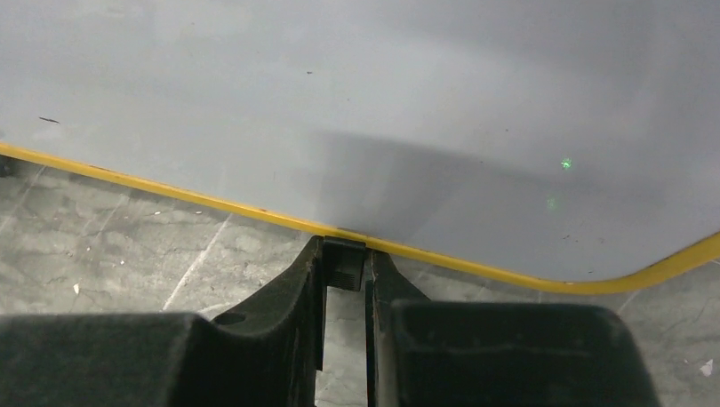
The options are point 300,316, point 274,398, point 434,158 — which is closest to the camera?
point 274,398

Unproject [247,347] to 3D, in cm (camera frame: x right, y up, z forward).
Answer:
(-1.4, -1.8, 5.0)

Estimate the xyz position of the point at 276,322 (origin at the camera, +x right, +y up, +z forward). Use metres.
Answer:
(-0.016, -0.023, 0.074)

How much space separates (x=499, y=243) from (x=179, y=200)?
0.415ft

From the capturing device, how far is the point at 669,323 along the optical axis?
0.478 feet

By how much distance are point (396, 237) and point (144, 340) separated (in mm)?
108

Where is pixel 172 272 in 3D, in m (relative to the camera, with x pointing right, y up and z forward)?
(-0.079, -0.029, 0.163)

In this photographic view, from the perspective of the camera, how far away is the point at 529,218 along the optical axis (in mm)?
120

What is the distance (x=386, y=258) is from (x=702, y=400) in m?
0.140

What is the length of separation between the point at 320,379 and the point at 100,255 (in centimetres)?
10.7

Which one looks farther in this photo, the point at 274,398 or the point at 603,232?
the point at 603,232

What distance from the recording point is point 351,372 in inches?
6.29

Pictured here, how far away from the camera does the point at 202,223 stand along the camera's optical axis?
0.159 m

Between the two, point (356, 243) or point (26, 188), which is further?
point (26, 188)

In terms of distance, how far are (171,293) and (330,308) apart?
0.224 feet

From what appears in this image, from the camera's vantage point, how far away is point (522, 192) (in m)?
0.113

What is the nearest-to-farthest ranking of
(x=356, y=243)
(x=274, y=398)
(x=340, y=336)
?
1. (x=274, y=398)
2. (x=356, y=243)
3. (x=340, y=336)

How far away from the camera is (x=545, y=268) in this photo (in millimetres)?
138

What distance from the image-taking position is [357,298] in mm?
156

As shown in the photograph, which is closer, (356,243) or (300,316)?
(300,316)

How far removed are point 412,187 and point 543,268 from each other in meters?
0.061

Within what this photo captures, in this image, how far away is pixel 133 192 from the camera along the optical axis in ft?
0.528

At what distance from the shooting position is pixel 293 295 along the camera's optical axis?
0.305ft
